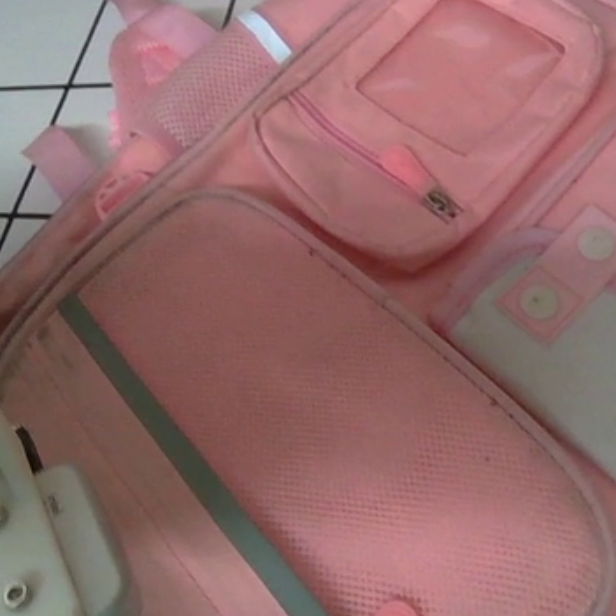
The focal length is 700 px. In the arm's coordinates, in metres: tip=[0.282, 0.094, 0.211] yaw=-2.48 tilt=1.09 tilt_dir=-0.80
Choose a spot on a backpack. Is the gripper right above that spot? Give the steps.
Backpack: pixel (448, 237)
Spot straight below the gripper: (417, 610)
Offset right in the image: about 0.025 m
Offset up in the image: about 0.134 m
Image right, in the arm's axes = (cos(yaw), sin(yaw)) = (cos(-2.48), sin(-2.48)) = (-0.789, -0.614)
Image up, in the arm's axes = (-sin(yaw), cos(yaw)) = (0.614, -0.789)
Move = offset right * image right + offset up * image up = 0.025 * (-0.789, -0.614) + 0.134 * (0.614, -0.789) = (0.063, -0.121) m
Goal = tip + move = (0.282, 0.094) + (0.063, -0.121) = (0.345, -0.027) m
Distance to move = sqrt(0.063^2 + (-0.121)^2) = 0.136 m
Lined up (within 0.02 m)? 0.136 >= 0.02, so no
